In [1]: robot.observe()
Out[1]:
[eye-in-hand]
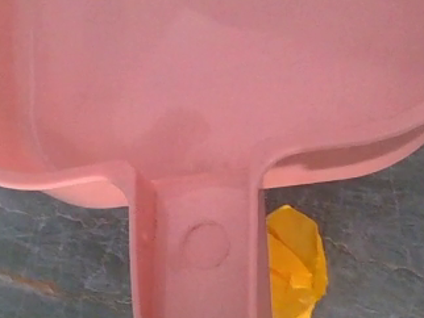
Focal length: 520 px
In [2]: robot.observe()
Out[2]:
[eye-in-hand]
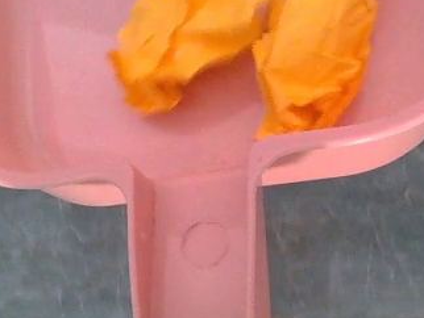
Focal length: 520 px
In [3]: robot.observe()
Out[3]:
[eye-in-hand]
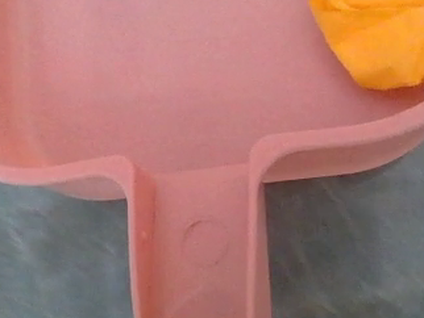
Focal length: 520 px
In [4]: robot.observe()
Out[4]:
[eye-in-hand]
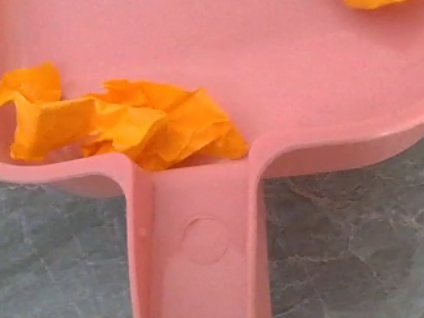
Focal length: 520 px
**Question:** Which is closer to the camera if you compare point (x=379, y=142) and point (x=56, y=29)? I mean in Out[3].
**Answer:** point (x=379, y=142)

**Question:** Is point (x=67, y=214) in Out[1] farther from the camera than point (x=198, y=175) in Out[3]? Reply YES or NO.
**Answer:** YES

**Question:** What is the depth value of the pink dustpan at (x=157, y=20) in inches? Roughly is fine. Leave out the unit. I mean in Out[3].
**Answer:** 6

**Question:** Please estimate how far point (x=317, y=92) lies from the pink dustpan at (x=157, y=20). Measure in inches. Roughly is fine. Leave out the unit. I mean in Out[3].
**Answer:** 2

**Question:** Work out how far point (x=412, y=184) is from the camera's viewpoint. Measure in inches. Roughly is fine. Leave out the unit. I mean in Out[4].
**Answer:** 8

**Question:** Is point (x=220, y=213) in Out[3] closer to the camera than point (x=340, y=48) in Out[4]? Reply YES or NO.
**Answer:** YES

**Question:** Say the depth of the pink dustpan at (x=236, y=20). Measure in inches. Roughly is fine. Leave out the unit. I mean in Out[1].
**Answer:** 6

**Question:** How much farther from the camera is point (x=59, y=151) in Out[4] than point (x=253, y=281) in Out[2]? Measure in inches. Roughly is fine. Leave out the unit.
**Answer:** 2

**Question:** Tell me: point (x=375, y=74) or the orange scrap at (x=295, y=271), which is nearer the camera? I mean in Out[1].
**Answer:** point (x=375, y=74)

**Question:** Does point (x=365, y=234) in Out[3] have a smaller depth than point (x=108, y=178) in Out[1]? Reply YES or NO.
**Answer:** NO

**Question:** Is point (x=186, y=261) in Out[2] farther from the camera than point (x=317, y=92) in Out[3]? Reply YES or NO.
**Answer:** NO

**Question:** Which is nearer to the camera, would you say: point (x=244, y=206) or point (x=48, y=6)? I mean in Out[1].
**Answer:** point (x=244, y=206)

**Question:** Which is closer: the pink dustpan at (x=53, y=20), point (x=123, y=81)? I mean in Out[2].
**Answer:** point (x=123, y=81)

